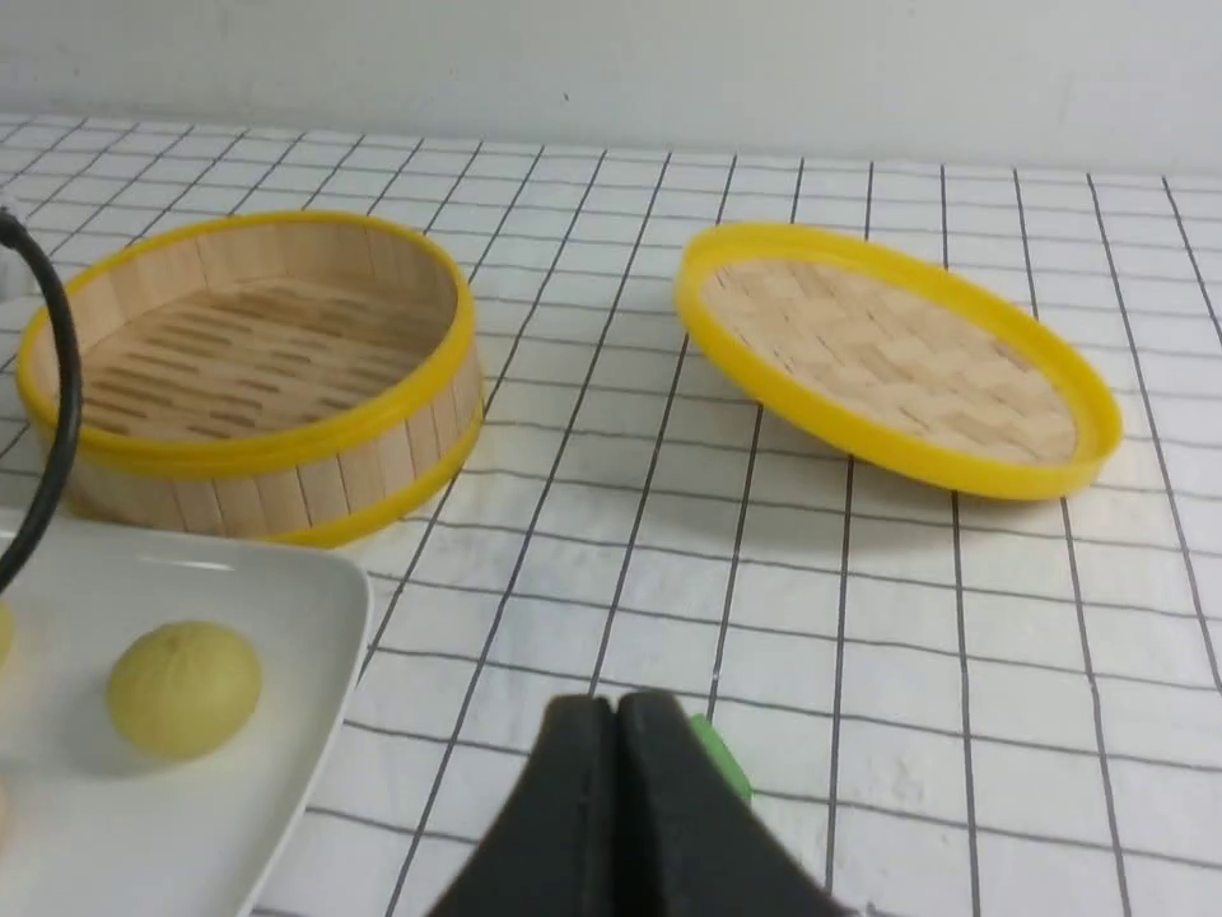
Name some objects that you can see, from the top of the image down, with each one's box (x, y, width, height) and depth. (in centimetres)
round wooden basket: [17, 211, 465, 335], 60.3 cm
yellow rimmed wooden tray: [676, 224, 445, 275], 60.3 cm
yellow-green potato: [107, 622, 155, 138], 42.1 cm

